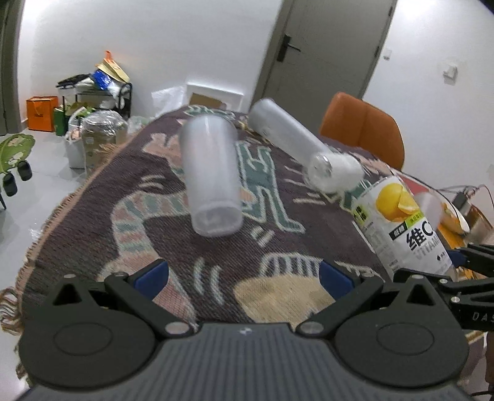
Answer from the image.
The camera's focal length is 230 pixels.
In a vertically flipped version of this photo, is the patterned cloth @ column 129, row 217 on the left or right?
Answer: left
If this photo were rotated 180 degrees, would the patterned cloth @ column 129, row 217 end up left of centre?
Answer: no
